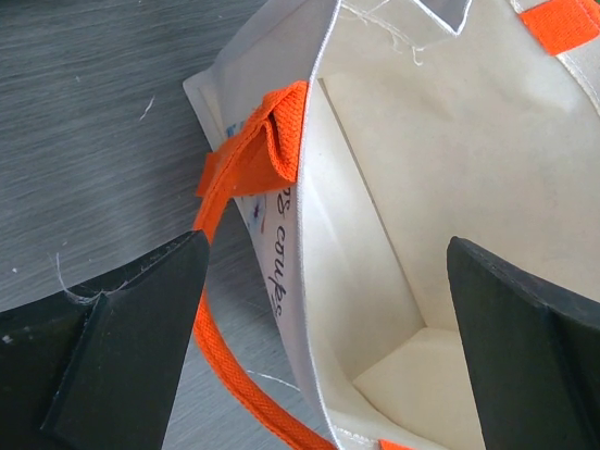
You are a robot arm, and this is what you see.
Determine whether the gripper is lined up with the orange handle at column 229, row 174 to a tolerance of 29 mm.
No.

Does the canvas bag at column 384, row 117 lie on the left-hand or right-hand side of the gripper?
Right.

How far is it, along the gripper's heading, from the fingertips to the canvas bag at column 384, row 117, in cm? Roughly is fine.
About 22 cm.

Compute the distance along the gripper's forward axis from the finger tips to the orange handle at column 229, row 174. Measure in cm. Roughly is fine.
About 4 cm.

